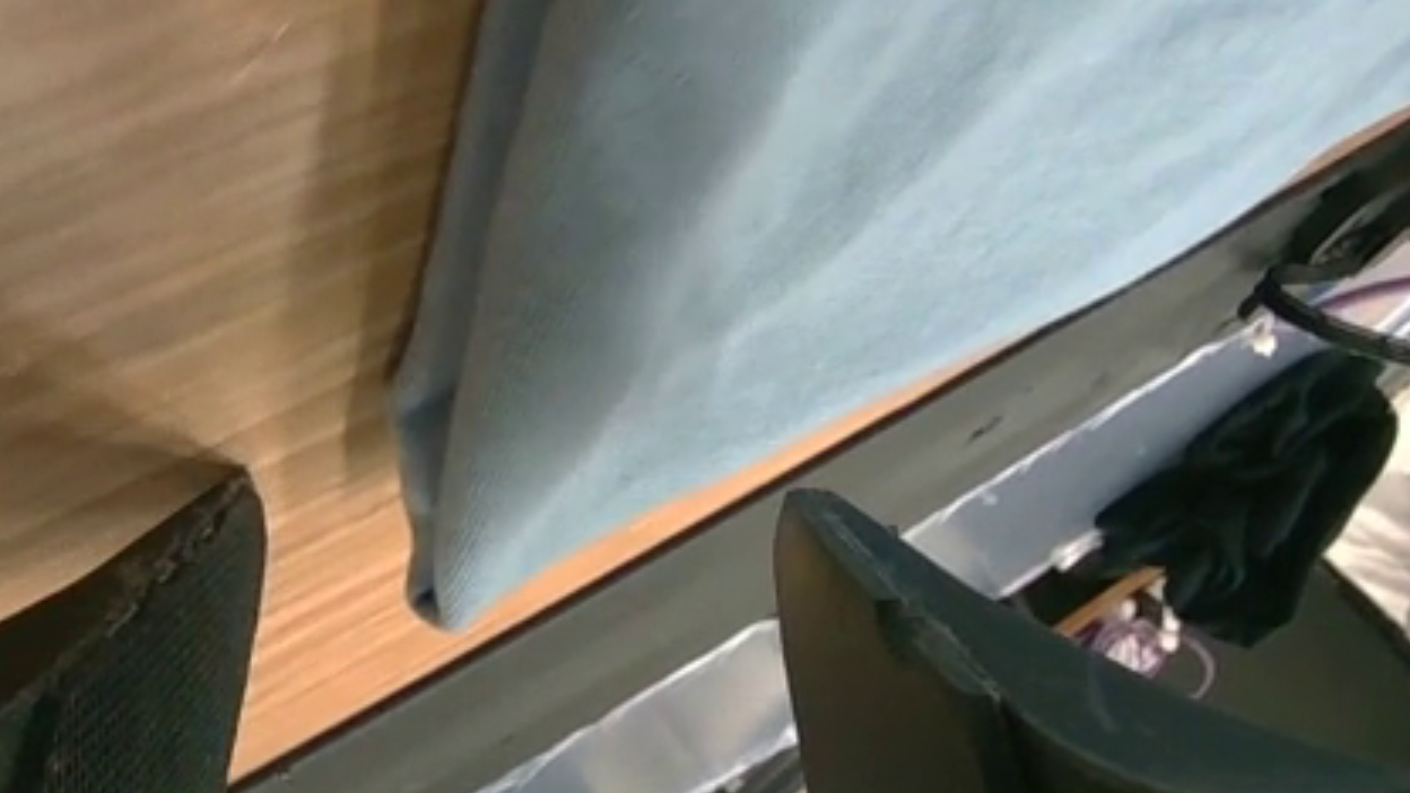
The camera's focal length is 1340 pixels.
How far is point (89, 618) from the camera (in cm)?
10.0
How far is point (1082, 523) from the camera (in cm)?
74.1
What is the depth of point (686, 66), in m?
0.100
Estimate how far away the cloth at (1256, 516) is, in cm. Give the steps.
True size ≈ 15.3 cm
Edge pixels: (1166, 589), (1391, 409)
Size in pixels = √((1391 − 1166)² + (589 − 409)²) = 288 px
Distance = focal length × true size / size in pixels = 1340 × 15.3 / 288 = 71.2 cm
